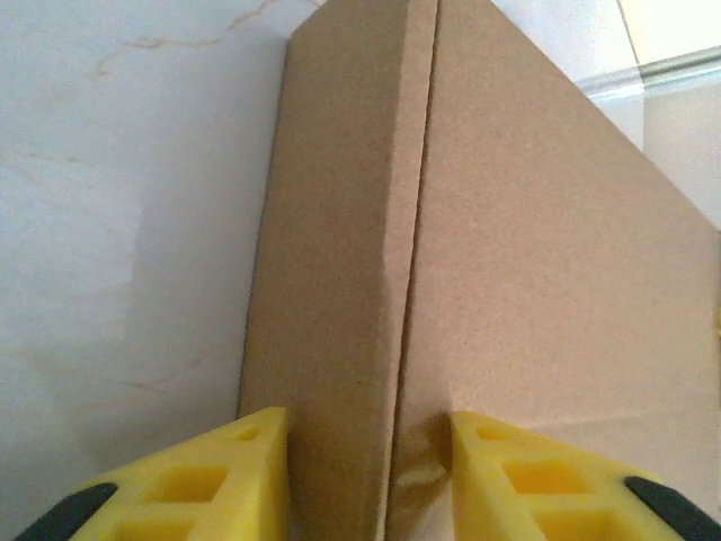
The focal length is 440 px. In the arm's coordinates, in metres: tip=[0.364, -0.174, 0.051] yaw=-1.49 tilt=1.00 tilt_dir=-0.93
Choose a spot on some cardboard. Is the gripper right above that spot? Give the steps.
Cardboard: at (474, 248)
Where the gripper would land: (368, 434)
Offset right in the image ~ 0.018 m
Offset up in the image ~ 0.040 m
Image right, in the arm's axes = (cos(yaw), sin(yaw)) = (cos(-1.49), sin(-1.49)) = (0.081, -0.997)
Image up, in the arm's axes = (-sin(yaw), cos(yaw)) = (0.997, 0.081)
Move = offset right * image right + offset up * image up = 0.018 * (0.081, -0.997) + 0.040 * (0.997, 0.081) = (0.041, -0.015) m
Target = tip + move = (0.364, -0.174) + (0.041, -0.015) = (0.405, -0.189) m
Length of the move = sqrt(0.041**2 + (-0.015)**2) = 0.044 m
Lined up (within 0.02 m)? 0.044 >= 0.02, so no
